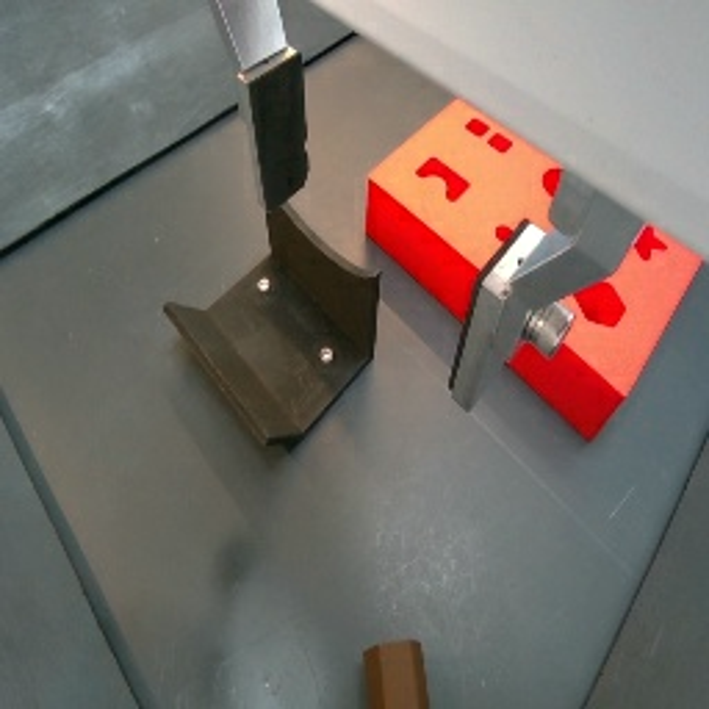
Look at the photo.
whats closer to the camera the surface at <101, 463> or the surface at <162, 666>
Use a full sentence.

Between the surface at <101, 463> and the surface at <162, 666>, the lens is nearest to the surface at <162, 666>.

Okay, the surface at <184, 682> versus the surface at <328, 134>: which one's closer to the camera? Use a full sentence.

Between the surface at <184, 682> and the surface at <328, 134>, the one more in the foreground is the surface at <184, 682>.

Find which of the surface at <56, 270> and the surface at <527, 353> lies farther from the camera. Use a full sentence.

Of the pair the surface at <56, 270> and the surface at <527, 353>, the one farther out is the surface at <56, 270>.

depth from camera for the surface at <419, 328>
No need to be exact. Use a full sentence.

The depth of the surface at <419, 328> is 358 millimeters.

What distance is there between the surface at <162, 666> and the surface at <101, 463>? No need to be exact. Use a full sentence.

The actual distance between the surface at <162, 666> and the surface at <101, 463> is close to 116 millimeters.

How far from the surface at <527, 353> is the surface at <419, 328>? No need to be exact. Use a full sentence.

The segment joining the surface at <419, 328> and the surface at <527, 353> has a length of 85 millimeters.

